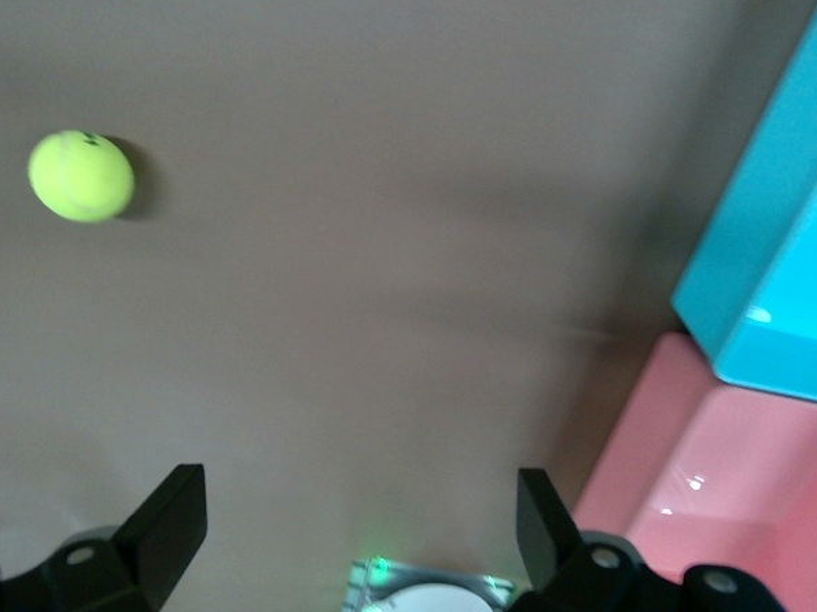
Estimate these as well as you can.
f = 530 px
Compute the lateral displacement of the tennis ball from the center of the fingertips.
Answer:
The lateral offset of the tennis ball from the gripper fingertips is 0.212 metres to the left.
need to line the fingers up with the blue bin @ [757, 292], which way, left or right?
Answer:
With respect to the fingers, the blue bin is located on the right.
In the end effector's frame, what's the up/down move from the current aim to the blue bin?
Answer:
From the hand camera's perspective, the blue bin is offset from the gripper centerline by 0.031 metres up.
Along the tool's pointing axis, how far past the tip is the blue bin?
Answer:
The fingertips would draw even with the blue bin after a forward move of 0.199 metres.
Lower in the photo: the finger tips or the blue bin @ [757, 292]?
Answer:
In the photo, the finger tips appear lower than the blue bin @ [757, 292].
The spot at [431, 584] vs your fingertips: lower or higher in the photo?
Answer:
In the photo, the spot at [431, 584] appears lower than the fingertips.
